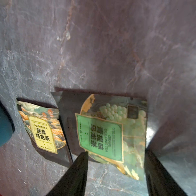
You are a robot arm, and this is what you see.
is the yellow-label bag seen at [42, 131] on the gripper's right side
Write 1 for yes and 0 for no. 0
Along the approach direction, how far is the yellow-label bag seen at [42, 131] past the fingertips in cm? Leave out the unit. 4.5
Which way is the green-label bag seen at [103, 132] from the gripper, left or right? left
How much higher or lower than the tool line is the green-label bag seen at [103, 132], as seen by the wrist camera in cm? 1.5 up
